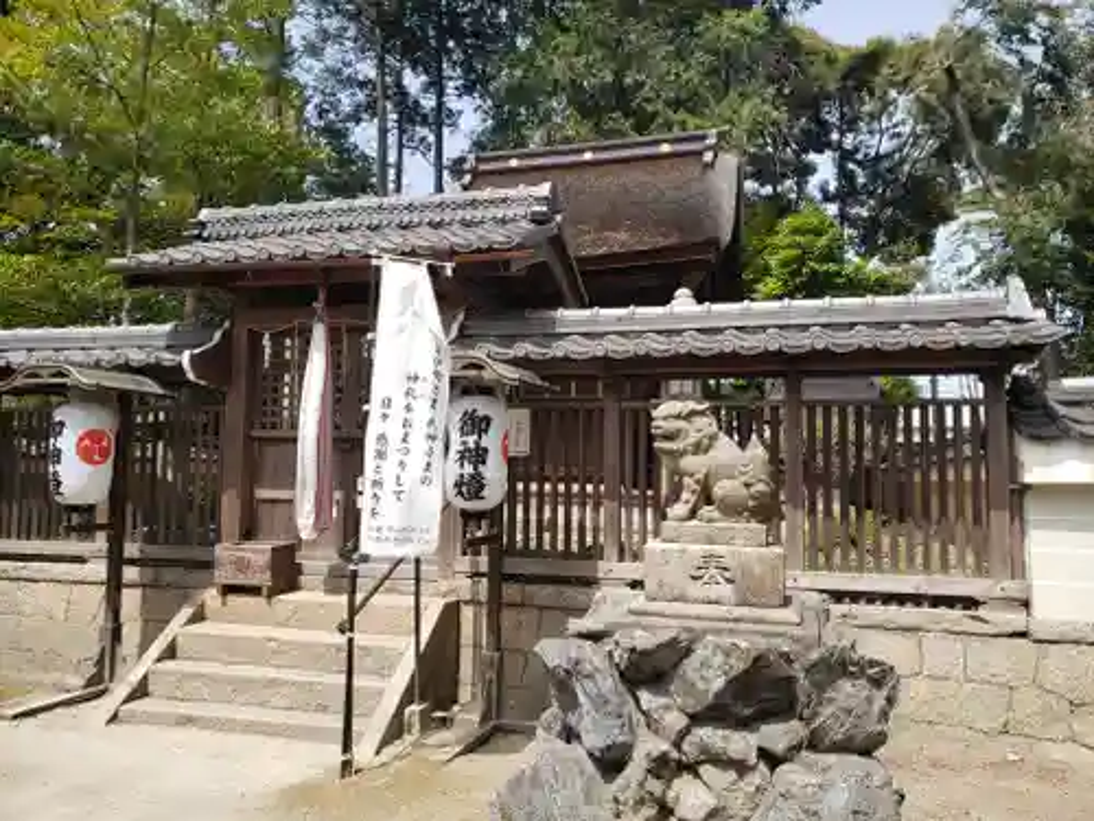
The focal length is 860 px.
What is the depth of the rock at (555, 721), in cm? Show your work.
Endpoints: (535, 732), (570, 732)
Real size ~ 20.7 cm
Size in the image = 570 - 535 = 35 px
Depth = focal length * real size / size in the image = 860 * 20.7 / 35 = 508.6 cm
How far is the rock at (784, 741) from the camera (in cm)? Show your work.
Endpoints: (755, 735), (807, 735)
Real size ~ 27.2 cm
Size in the image = 807 - 755 = 52 px
Depth = focal length * real size / size in the image = 860 * 27.2 / 52 = 449.8 cm
